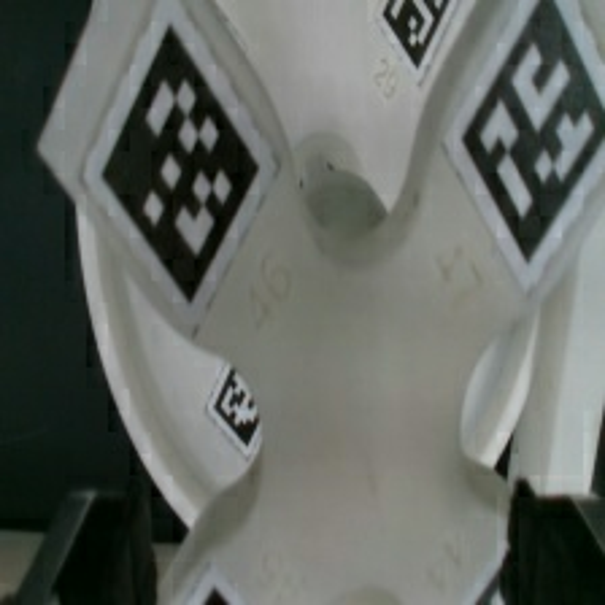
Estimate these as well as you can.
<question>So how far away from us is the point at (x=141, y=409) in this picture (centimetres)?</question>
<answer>19.2 cm</answer>
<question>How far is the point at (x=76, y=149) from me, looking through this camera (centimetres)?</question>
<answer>7.3 cm</answer>
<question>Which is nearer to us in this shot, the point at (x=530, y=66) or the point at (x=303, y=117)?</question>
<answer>The point at (x=530, y=66)</answer>
